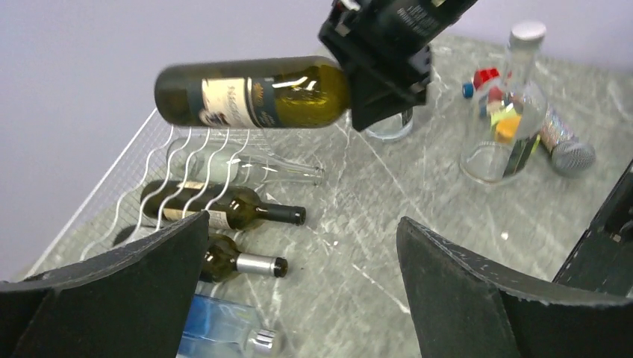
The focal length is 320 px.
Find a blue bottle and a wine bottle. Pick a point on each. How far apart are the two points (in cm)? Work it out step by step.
Blue bottle: pixel (225, 333), depth ≈ 41.3 cm
Wine bottle: pixel (266, 92), depth ≈ 31.2 cm
Gap in the image plane ≈ 29.1 cm
Depth gap = 41.3 - 31.2 = 10.1 cm
Total distance = √(gap in the image plane² + depth gap²) = √(29.1² + 10.1²) = 30.8 cm
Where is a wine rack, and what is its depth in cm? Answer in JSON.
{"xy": [108, 212], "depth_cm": 67.6}
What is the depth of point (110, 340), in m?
0.07
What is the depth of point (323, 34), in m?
0.25
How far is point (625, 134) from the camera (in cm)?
51.0
